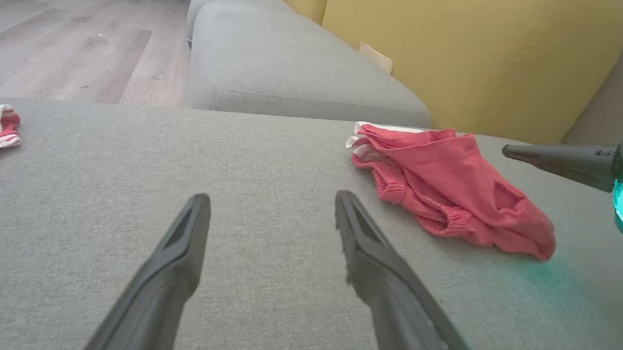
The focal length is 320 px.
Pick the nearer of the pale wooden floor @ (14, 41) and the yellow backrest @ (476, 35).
yellow backrest
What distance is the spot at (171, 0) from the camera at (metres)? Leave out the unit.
3.235
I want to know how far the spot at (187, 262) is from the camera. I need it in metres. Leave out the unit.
0.077
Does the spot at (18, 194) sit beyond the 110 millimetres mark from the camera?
Yes.
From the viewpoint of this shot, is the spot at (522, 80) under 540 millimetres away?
No.
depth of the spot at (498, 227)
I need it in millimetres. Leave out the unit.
283
